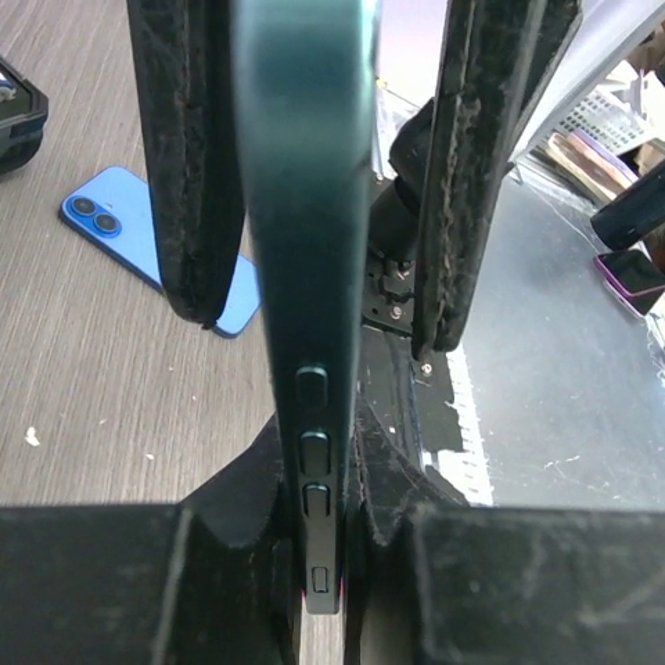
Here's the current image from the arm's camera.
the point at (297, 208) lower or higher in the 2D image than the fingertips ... Higher.
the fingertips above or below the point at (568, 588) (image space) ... Above.
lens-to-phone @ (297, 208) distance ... 2.0 inches.
